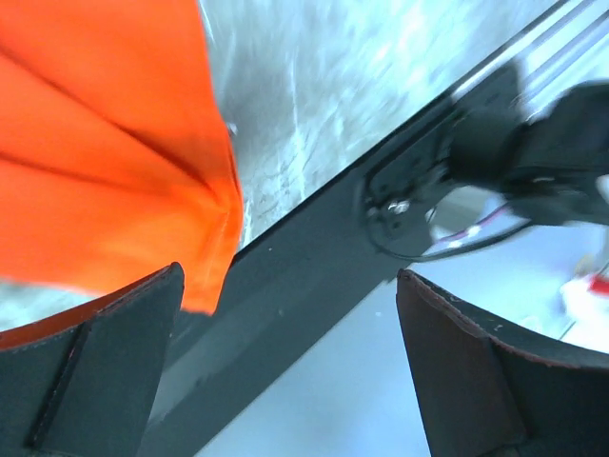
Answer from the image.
[request] So how far away from us is the point at (139, 202) in this picture? Answer in centimeters. Format: JSON
[reply] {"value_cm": 21.4}
[request] So how far away from us is the point at (585, 184) in this picture? Answer in centimeters. Format: JSON
[reply] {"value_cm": 21.2}
[request] So how far away from us is the point at (248, 34) in this picture? Answer in centimeters. Format: JSON
[reply] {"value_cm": 21.8}
[request] So how far away from us is the point at (102, 281) in this picture? Answer in centimeters. Format: JSON
[reply] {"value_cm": 21.8}
[request] So how far away from us is the point at (390, 87) in this picture? Answer in centimeters. Format: JSON
[reply] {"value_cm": 28.5}
[request] So how far away from us is the point at (127, 16) in this picture? Answer in centimeters. Format: JSON
[reply] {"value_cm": 18.4}
